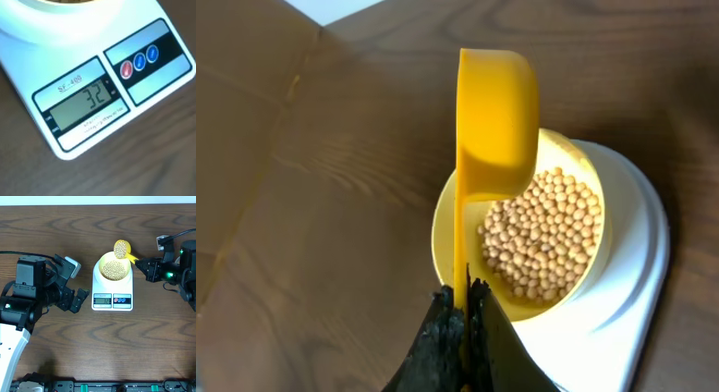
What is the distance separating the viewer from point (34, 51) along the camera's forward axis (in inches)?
11.86

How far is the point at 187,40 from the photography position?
36.6 cm

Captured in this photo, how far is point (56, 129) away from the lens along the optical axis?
30.0 centimetres

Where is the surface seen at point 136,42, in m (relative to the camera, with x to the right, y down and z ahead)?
(0.033, -0.049, 0.328)

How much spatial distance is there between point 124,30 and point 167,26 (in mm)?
42

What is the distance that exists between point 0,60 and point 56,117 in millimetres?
65

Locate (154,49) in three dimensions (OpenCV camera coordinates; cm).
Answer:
(4.9, -4.4, 33.3)

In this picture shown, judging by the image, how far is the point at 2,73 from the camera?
1.034 ft

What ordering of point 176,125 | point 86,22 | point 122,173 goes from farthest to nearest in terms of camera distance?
point 176,125
point 122,173
point 86,22

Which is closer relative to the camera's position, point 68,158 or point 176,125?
point 68,158

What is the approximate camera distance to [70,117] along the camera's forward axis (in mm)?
305

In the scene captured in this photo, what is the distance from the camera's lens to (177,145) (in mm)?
344

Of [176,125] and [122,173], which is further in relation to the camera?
[176,125]

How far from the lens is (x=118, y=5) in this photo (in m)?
0.323

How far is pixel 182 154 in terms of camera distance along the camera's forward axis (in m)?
0.344

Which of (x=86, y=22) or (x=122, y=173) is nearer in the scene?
(x=86, y=22)

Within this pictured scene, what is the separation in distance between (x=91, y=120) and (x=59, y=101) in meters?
0.031

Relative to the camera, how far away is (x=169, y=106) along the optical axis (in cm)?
34.8

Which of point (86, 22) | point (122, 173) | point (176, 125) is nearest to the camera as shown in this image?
point (86, 22)

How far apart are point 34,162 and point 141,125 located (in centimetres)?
9.9

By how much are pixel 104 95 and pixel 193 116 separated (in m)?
0.090

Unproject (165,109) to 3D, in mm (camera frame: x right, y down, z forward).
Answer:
(60, 9, 347)

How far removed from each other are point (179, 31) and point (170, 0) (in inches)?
1.28
